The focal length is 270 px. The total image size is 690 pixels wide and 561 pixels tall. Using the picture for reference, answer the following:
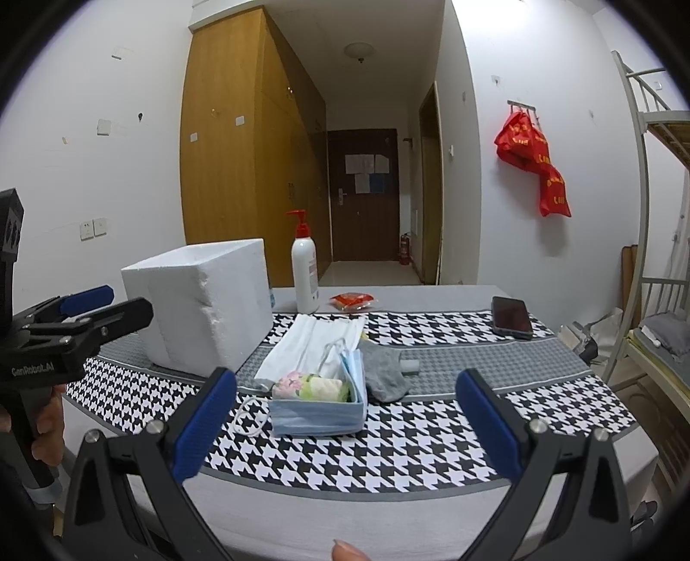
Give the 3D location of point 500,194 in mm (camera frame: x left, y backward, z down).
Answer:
(-819, -1158, -526)

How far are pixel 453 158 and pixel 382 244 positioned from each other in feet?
7.79

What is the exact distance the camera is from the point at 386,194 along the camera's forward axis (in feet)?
12.00

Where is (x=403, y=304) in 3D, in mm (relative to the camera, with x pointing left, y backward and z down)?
(-118, -529, 23)

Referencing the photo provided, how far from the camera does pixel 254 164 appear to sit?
1349 mm

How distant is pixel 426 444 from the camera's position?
21.2cm

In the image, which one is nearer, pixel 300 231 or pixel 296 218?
pixel 300 231

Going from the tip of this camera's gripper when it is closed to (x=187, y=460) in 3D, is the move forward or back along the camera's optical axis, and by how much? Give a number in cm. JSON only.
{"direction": "back", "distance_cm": 7.0}

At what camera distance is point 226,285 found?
1.002 ft

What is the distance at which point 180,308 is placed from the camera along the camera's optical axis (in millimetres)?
287

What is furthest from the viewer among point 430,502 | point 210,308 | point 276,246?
point 276,246

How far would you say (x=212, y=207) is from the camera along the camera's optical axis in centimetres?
145.9

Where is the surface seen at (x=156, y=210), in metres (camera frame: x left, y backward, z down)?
(1.129, -1.229, -0.498)

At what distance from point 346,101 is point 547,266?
11.652ft

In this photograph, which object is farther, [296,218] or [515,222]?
[296,218]

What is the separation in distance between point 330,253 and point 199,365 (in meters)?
3.67

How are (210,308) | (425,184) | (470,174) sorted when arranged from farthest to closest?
(425,184) → (470,174) → (210,308)

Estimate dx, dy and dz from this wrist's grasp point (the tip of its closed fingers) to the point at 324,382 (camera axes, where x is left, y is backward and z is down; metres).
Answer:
(0.022, -0.122, 0.051)

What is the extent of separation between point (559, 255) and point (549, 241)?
12.4 centimetres

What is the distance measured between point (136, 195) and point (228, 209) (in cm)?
60.4

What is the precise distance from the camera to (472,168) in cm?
125.8

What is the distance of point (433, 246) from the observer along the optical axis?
2.76m

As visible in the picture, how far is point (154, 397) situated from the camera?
0.27 meters

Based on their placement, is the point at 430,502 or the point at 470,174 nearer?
the point at 430,502

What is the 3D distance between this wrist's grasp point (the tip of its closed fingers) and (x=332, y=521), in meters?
0.14

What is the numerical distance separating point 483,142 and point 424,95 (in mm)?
1532

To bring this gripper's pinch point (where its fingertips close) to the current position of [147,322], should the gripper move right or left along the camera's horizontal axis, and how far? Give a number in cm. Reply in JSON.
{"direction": "left", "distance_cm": 12.2}
